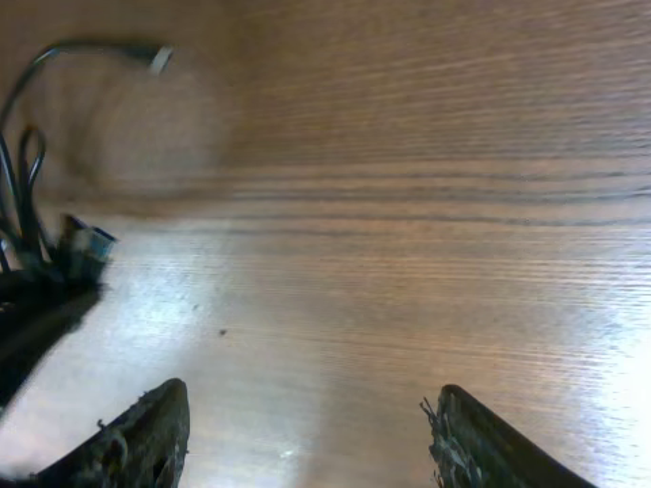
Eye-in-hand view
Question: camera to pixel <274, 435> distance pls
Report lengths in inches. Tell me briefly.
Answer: Looks like 12 inches.

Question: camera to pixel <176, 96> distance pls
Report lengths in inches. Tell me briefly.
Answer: Looks like 9 inches.

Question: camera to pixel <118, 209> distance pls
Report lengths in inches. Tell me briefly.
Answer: Looks like 11 inches.

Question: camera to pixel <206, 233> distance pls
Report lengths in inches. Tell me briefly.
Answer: Looks like 10 inches.

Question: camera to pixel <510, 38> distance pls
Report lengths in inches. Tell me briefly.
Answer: Looks like 6 inches.

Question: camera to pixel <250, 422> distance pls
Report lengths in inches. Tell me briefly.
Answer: Looks like 12 inches.

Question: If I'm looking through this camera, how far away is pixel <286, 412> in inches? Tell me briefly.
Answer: Roughly 12 inches.

